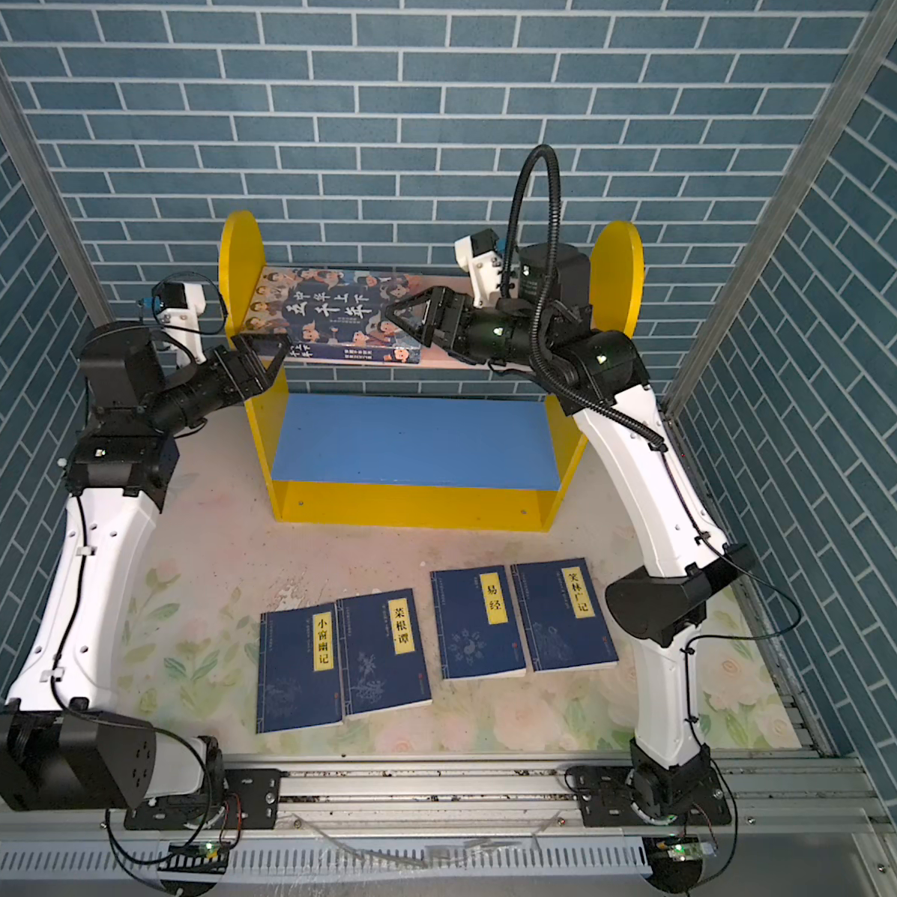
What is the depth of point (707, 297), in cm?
108.0
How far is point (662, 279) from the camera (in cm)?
104.3
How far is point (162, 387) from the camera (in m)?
0.55
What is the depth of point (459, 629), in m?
0.90
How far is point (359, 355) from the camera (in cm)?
71.8
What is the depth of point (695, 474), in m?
1.20
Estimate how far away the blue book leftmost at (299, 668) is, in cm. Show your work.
Real span ≈ 13.4 cm
Endpoints: (256, 669), (342, 666)
Apparent span = √((342 − 256)² + (669 − 666)²) = 86 px
Focal length ≈ 550 px
Distance = focal length × real span / apparent span = 550 × 13.4 / 86 = 85.7 cm
